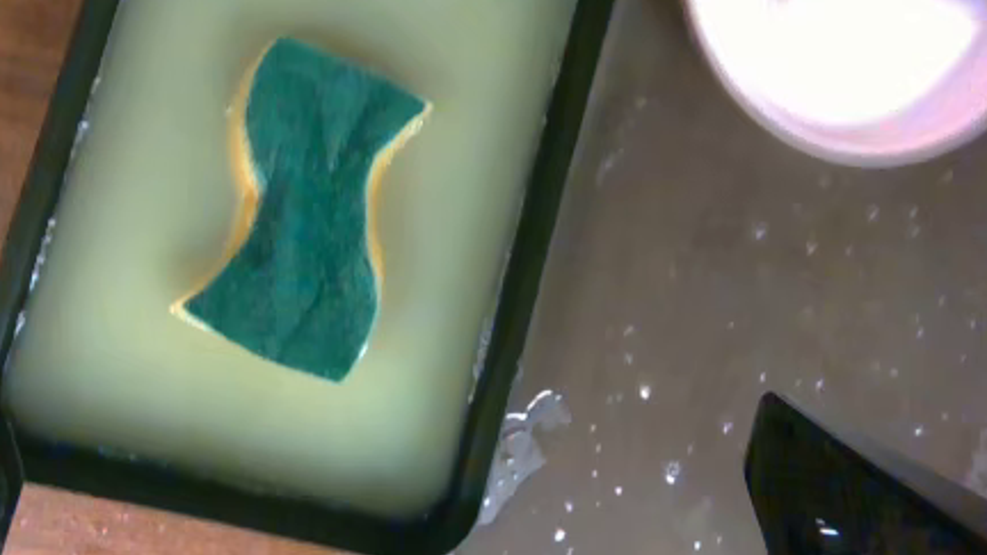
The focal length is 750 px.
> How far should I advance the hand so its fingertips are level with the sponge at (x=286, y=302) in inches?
6.6 inches
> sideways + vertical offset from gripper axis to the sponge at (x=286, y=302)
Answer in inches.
left: 1.6 inches, then down: 3.9 inches
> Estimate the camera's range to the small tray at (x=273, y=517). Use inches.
11.8 inches
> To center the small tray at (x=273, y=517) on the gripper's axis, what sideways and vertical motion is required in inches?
left: 1.8 inches, then down: 7.2 inches
